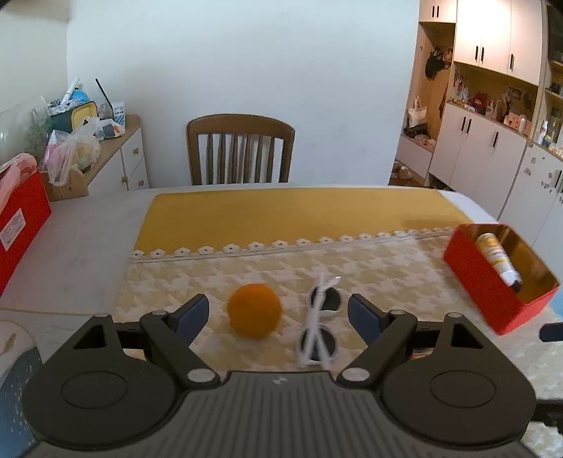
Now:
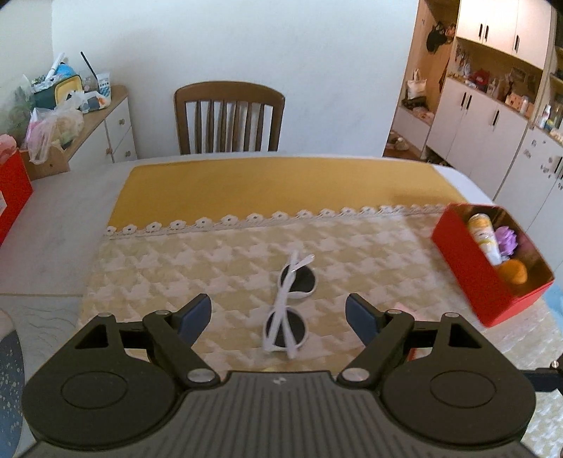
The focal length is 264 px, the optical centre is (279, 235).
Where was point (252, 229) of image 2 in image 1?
[279, 254]
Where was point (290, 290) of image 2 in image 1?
[321, 309]
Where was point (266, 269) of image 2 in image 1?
[295, 291]
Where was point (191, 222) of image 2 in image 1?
[219, 248]
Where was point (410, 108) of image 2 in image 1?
[412, 136]
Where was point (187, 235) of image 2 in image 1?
[216, 260]
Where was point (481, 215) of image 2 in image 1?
[488, 235]
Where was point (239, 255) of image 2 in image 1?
[269, 279]
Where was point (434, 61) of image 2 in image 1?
[433, 87]
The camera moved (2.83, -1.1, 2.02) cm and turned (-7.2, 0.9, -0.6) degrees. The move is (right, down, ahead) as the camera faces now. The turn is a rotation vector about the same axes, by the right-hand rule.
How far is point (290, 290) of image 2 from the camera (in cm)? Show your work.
Match in image 1: (321, 309)
Lens distortion: small
With the camera's turn undone = (321, 309) rotated by (7.2, -0.9, 0.6) degrees = (315, 275)
Disparity in x = 315 − 290 = 25 px
Pixels from centre = 315 − 279 = 36 px
Depth = (focal length × move right − pixels from centre × move ahead) / disparity = (264 × 2.83 − 36 × 2.02) / 25 = (747.12 − 72.72) / 25 = 674.4 / 25 = 27.0 cm
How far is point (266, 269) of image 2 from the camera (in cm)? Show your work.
Match in image 1: (295, 291)
Lens distortion: small
With the camera's turn undone = (295, 291) rotated by (7.2, -0.9, 0.6) degrees = (290, 257)
Disparity in x = 290 − 266 = 24 px
Pixels from centre = 290 − 279 = 11 px
Depth = (focal length × move right − pixels from centre × move ahead) / disparity = (264 × 2.83 − 11 × 2.02) / 24 = (747.12 − 22.22) / 24 = 724.9 / 24 = 30.2 cm
